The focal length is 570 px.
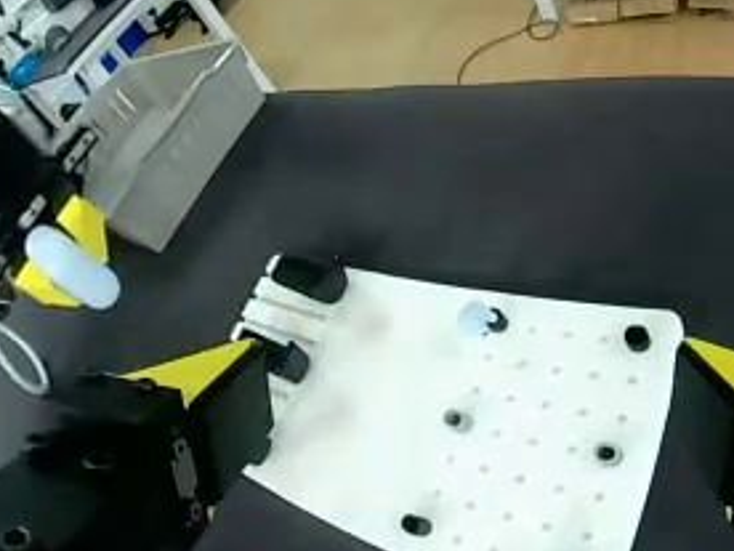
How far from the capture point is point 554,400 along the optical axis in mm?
267

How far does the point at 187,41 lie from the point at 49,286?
3617 millimetres

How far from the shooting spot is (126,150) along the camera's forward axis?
77.5 centimetres

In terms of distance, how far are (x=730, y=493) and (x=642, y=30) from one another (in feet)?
5.517

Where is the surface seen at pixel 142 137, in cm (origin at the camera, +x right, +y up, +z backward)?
(-33.8, 18.3, -76.8)

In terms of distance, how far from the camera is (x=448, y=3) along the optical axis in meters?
1.998

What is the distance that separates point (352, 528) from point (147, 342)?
283mm

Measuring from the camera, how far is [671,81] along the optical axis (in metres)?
0.331

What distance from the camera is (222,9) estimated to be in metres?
3.412

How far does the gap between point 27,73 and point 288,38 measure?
128.9cm

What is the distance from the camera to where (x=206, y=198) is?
564 millimetres

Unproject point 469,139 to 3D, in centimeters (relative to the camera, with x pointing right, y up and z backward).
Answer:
(7.6, 10.2, -40.9)

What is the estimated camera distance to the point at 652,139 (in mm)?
317

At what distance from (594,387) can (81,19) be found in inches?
89.37

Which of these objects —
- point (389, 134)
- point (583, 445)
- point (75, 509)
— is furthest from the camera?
point (389, 134)

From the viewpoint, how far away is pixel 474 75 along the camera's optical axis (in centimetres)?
167.6

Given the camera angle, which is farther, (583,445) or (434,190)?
(434,190)

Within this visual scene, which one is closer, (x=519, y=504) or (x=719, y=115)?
(x=519, y=504)

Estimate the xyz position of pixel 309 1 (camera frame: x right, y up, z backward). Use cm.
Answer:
(-34.9, 141.3, -271.8)

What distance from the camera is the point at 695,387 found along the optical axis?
0.087 metres

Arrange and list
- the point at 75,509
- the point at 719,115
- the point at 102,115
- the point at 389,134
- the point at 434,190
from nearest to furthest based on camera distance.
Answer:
the point at 75,509 → the point at 719,115 → the point at 434,190 → the point at 389,134 → the point at 102,115

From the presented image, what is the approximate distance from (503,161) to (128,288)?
402mm

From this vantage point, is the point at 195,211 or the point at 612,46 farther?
the point at 612,46
